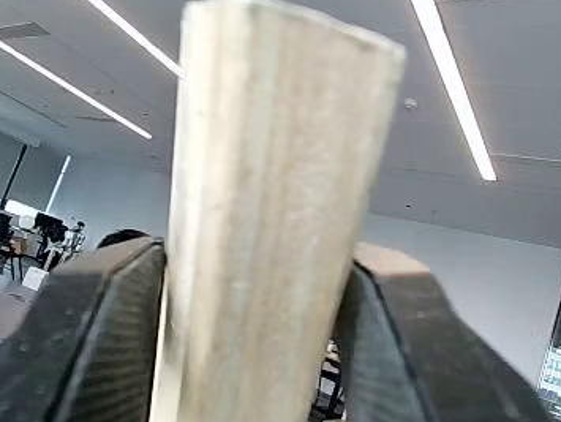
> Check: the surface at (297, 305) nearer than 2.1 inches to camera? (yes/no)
No.
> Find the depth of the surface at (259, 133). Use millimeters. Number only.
71
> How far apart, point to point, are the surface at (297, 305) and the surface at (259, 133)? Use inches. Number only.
1.2
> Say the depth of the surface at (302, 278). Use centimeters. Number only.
7.9
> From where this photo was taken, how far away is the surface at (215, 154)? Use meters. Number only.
0.072
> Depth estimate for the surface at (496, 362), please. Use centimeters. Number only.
6.3
